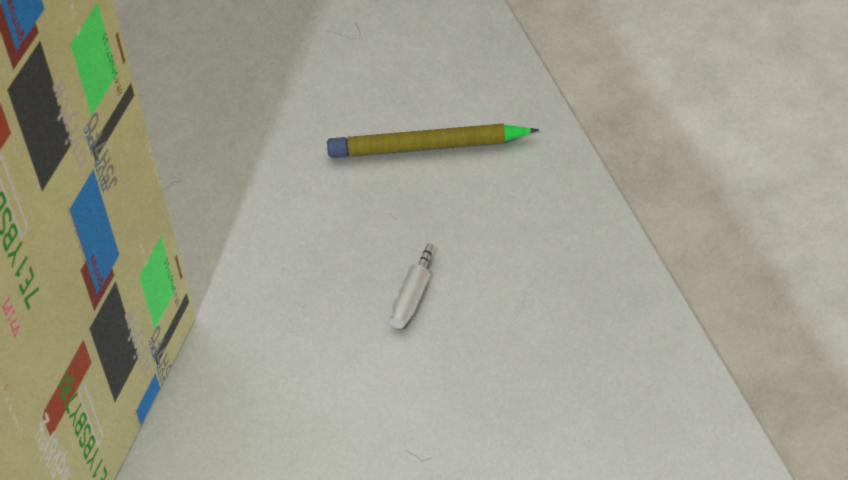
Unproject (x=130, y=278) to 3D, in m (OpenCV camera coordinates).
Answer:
(-0.099, 0.013, 0.555)

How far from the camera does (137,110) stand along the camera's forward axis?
536 mm

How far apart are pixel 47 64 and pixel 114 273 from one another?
0.309 ft

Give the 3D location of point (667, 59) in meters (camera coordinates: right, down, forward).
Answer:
(0.238, -0.177, 1.605)

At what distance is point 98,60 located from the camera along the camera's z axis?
50.2 centimetres

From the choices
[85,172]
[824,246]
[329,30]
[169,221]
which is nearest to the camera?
[85,172]

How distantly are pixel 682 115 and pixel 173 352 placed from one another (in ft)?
3.341

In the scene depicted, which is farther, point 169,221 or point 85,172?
point 169,221

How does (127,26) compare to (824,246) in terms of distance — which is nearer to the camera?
(127,26)

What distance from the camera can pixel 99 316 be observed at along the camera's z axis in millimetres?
537

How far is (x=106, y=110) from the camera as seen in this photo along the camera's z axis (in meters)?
0.513

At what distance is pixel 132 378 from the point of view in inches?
22.56

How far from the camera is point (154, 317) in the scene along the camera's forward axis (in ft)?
1.909

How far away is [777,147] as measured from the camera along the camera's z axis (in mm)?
1518

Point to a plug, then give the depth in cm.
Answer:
[411, 290], 61.3 cm

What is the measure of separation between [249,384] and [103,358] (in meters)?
0.069

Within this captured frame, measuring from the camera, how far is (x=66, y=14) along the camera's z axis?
1.563 ft

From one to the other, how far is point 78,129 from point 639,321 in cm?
22.4
